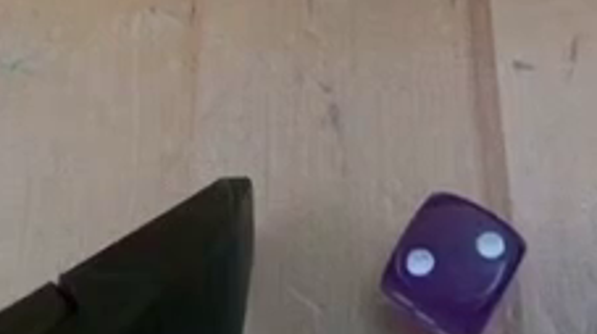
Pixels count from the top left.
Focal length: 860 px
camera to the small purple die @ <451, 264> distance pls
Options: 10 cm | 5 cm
10 cm
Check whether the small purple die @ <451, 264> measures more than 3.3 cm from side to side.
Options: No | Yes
No
